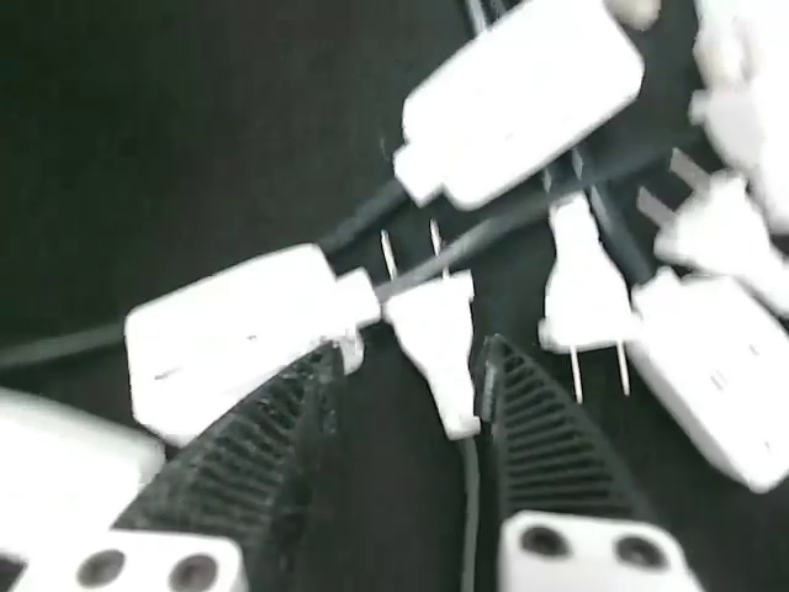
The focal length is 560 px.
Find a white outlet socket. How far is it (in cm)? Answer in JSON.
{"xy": [234, 339], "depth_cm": 14.3}
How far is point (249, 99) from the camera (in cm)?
14.1
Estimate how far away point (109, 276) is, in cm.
14.4
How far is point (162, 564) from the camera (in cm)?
7.1
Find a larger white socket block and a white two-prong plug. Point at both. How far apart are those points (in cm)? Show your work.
Larger white socket block: pixel (518, 93), depth: about 12.4 cm
White two-prong plug: pixel (434, 336), depth: about 14.5 cm
Difference across the image: about 5.8 cm
Depth difference = 14.5 - 12.4 = 2.1 cm
Total distance = sqrt(difference across the image^2 + depth difference^2) = sqrt(5.8^2 + 2.1^2) = 6.2 cm
